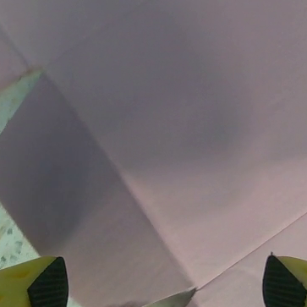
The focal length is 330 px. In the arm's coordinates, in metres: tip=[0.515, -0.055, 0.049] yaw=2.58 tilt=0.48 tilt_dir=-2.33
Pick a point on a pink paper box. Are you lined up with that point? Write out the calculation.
Pink paper box: pixel (227, 113)
Going straight down, the gripper lands at: (156, 241)
Error right in the picture ≈ 0.028 m
Error up in the picture ≈ 0.049 m
Picture right, in the arm's axes = (cos(yaw), sin(yaw)) = (cos(2.58), sin(2.58)) = (-0.846, 0.533)
Picture up, in the arm's axes = (-sin(yaw), cos(yaw)) = (-0.533, -0.846)
Move = error right × picture right + error up × picture up = 0.028 × (-0.846, 0.533) + 0.049 × (-0.533, -0.846) = (-0.050, -0.027) m
Goal = tip + move = (0.515, -0.055) + (-0.050, -0.027) = (0.465, -0.082) m
Distance to move = √((-0.050)² + (-0.027)²) = 0.057 m
Lined up (within 0.02 m)? 0.057 ≥ 0.02, so no
